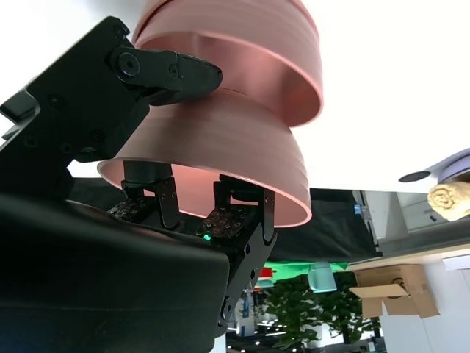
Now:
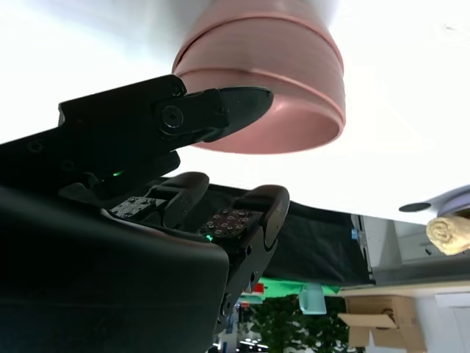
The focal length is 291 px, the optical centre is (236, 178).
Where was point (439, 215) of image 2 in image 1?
[439, 182]
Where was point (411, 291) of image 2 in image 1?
[419, 258]
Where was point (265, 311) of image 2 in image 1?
[278, 292]
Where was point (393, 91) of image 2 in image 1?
[380, 61]
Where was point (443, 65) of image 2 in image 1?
[430, 28]
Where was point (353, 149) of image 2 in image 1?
[346, 125]
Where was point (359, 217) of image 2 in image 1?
[361, 192]
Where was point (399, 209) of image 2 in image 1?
[399, 180]
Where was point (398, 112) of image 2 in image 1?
[387, 82]
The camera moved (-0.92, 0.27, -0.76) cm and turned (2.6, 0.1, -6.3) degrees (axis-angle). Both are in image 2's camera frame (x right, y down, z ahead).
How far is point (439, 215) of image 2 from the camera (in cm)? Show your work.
Match in image 1: (439, 182)
Lens distortion: small
With the camera's turn undone = (439, 182) rotated by (-2.6, -0.1, 6.3) degrees = (437, 217)
Disparity in x = 437 - 439 = -2 px, too small to triangulate
Depth by eye ~ 52.9 cm
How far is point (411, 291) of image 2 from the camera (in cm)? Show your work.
Match in image 1: (419, 258)
Lens distortion: small
With the camera's turn undone = (419, 258) rotated by (-2.6, -0.1, 6.3) degrees = (410, 292)
Disparity in x = 410 - 411 = -1 px, too small to triangulate
Depth by eye ~ 171.5 cm
